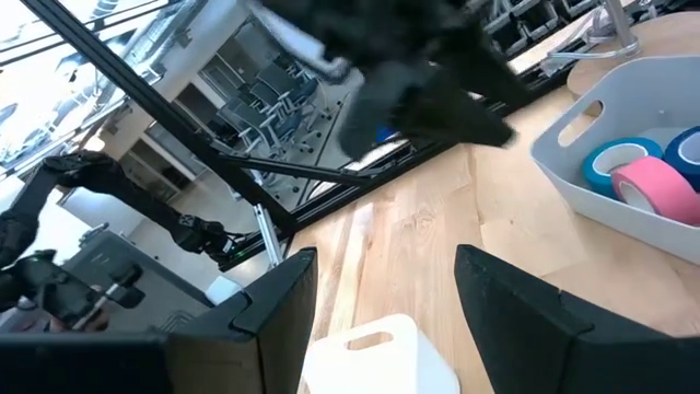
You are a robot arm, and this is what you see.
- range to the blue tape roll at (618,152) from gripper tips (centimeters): 34.6
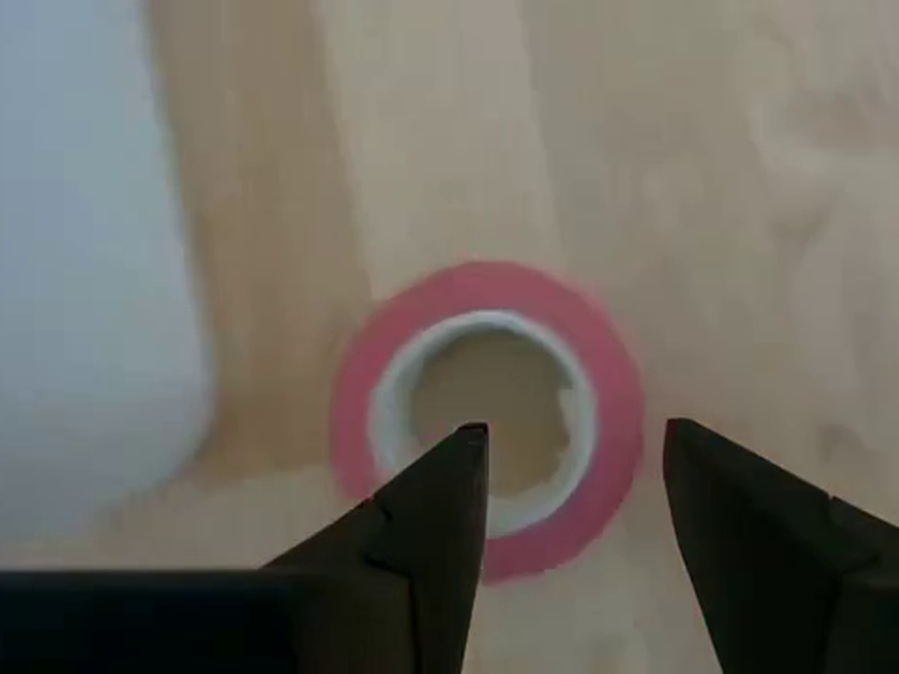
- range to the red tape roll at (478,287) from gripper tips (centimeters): 3.5
